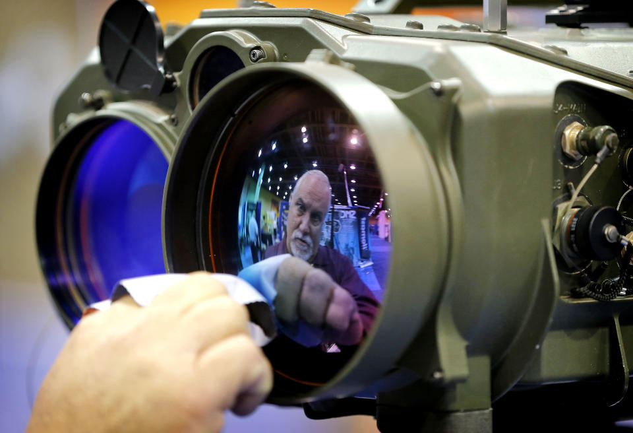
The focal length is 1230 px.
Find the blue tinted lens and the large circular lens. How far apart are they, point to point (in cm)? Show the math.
Blue tinted lens: at (116, 210), depth ≈ 86.2 cm
Large circular lens: at (311, 213), depth ≈ 61.0 cm
Difference in the image plane ≈ 13.8 cm
Depth difference = 86.2 − 61.0 = 25.2 cm
Distance = √(difference in the image plane² + depth difference²) = √(13.8² + 25.2²) = 28.7 cm
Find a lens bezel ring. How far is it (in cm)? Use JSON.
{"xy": [395, 181], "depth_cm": 54.5}
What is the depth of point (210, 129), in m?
0.658
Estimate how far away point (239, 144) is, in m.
0.665
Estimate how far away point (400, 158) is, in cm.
55.1
